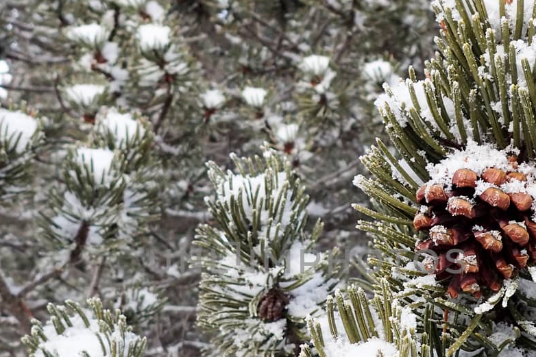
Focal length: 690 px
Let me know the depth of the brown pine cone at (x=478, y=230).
25.5 cm.
